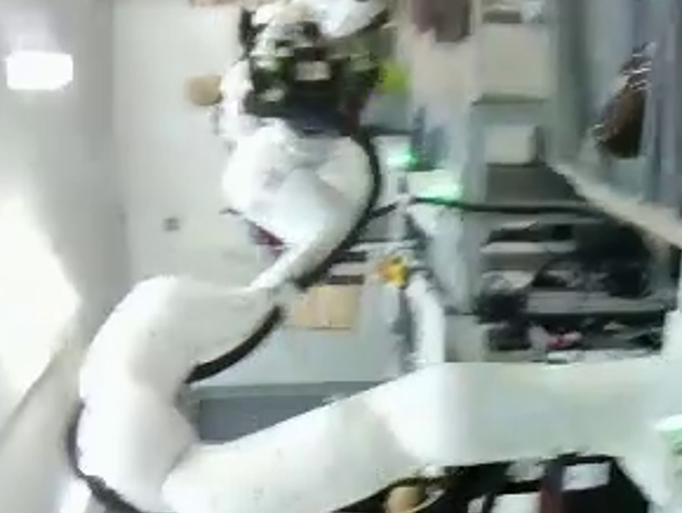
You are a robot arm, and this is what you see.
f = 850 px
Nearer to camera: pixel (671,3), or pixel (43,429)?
Pixel (671,3)

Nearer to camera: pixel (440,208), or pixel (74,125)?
Pixel (440,208)

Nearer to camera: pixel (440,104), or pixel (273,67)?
Pixel (273,67)

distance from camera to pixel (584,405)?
Roughly 0.88 m

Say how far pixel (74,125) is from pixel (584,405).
Roughly 4.39 m

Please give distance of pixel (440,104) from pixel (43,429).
Roughly 2.51 m

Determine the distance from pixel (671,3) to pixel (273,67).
Roughly 0.52 m

